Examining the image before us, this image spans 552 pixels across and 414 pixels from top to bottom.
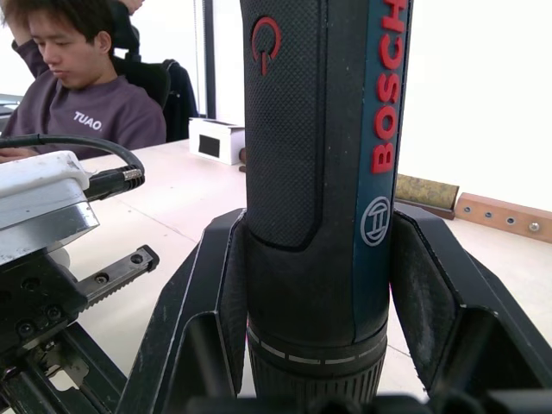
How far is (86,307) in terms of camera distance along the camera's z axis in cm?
13.8

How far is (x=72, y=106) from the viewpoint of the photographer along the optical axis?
36.54 inches

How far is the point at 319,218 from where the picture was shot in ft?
0.230

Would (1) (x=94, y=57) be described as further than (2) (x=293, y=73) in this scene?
Yes

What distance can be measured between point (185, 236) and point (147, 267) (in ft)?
0.793

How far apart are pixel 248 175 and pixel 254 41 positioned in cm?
2.8

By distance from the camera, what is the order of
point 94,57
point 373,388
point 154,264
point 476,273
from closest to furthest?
point 476,273
point 373,388
point 154,264
point 94,57

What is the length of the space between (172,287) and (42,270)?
0.091 meters

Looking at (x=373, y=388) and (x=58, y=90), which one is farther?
(x=58, y=90)

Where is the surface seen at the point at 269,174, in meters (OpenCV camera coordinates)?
(-0.002, -0.006, 0.073)

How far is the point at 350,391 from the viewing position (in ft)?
0.275

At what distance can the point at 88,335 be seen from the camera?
0.443ft

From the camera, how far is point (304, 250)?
7.3cm

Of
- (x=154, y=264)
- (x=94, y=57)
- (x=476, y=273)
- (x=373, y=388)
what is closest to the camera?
(x=476, y=273)

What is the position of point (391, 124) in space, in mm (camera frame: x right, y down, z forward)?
(23, -16, 69)

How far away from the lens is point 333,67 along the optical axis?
0.062m

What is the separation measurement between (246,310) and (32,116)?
117.0 cm

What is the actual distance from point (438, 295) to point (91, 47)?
1.021m

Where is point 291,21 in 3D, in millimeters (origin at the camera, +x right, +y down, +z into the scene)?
(3, -34, 62)

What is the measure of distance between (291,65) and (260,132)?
0.015m

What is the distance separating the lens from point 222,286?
6.4 cm

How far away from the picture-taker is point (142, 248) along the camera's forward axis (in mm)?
176

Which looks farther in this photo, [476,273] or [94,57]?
[94,57]
